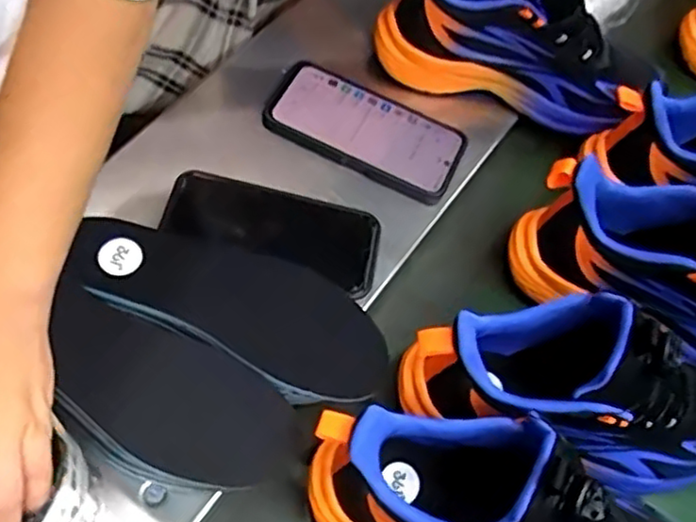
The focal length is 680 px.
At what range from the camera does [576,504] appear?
0.35 metres

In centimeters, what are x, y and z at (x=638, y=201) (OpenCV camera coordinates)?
(21.6, -4.4, 52.5)

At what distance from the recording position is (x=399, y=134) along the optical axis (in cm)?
58.7

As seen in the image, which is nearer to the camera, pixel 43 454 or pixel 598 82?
pixel 43 454

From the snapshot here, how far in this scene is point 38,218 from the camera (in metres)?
0.31

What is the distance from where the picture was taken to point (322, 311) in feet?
1.46

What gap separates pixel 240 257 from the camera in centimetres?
45.1

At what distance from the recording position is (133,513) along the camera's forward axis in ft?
1.35

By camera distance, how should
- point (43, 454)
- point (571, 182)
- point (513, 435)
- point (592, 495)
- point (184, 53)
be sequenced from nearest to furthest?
point (43, 454), point (592, 495), point (513, 435), point (571, 182), point (184, 53)

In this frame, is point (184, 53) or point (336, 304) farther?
point (184, 53)

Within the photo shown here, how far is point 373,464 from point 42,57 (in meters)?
0.27

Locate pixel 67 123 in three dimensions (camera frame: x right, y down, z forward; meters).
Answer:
(-0.134, -0.065, 0.320)

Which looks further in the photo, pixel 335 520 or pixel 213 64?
pixel 213 64

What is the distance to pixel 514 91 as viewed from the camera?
2.026 ft

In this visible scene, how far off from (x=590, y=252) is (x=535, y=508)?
0.22 m

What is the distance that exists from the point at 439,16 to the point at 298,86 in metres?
0.13

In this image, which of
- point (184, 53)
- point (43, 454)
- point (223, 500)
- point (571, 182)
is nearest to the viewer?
point (43, 454)

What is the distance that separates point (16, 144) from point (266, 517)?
0.28m

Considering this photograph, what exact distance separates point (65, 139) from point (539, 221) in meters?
0.37

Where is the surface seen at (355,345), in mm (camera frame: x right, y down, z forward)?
(4, 54, 437)

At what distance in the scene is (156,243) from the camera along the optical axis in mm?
440

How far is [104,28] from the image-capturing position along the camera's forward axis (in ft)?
1.05

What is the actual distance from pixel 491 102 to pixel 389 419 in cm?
36.1
